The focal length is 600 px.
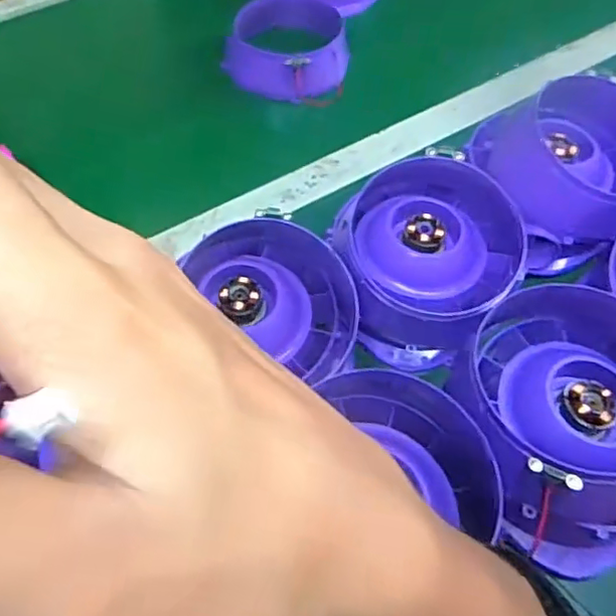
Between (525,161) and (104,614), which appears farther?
(525,161)

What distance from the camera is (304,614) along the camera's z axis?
0.125 meters

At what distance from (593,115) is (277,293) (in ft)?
0.969

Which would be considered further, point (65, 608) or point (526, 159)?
point (526, 159)

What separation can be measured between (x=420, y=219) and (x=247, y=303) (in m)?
0.143

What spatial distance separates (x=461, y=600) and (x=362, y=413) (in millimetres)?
229

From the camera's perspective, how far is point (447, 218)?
437 millimetres

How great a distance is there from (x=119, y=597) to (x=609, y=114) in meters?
0.504

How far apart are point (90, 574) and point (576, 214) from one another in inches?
17.69

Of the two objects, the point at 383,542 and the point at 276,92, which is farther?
the point at 276,92

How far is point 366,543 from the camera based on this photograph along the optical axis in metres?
0.137

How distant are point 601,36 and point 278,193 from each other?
0.426m

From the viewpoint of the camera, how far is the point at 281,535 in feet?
0.393

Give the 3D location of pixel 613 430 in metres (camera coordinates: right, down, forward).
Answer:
(0.175, 0.067, 0.376)

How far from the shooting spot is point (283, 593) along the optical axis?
0.394 ft

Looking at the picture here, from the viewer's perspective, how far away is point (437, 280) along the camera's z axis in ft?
1.436

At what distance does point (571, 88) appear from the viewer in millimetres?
473

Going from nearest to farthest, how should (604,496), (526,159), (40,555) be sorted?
(40,555)
(604,496)
(526,159)

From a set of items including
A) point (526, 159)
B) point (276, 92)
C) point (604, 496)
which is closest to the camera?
point (604, 496)

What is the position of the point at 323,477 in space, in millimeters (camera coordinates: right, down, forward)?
(2, 34, 132)

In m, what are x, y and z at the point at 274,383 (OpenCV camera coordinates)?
(-0.008, 0.016, 0.136)

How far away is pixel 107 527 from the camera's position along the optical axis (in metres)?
0.093

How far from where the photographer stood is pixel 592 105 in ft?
1.562
